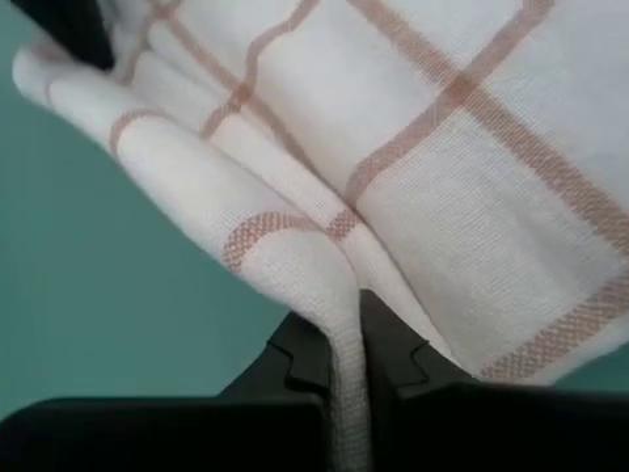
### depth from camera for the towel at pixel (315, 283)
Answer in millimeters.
95 millimeters

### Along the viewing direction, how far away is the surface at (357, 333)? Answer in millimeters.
82 millimeters

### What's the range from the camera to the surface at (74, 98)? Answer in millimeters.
145 millimeters

